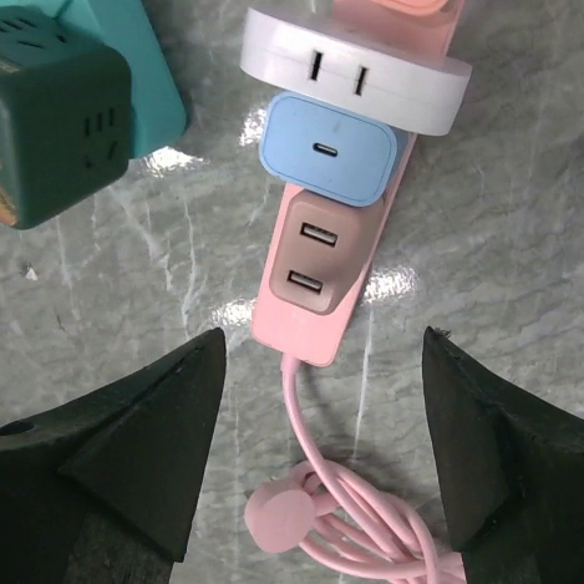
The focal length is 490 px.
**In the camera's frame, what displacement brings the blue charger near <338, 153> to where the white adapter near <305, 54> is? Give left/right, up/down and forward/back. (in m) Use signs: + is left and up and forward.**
0.008, 0.020, -0.022

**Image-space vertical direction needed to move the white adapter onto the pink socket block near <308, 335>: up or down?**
down

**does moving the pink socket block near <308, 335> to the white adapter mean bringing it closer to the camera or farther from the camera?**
closer

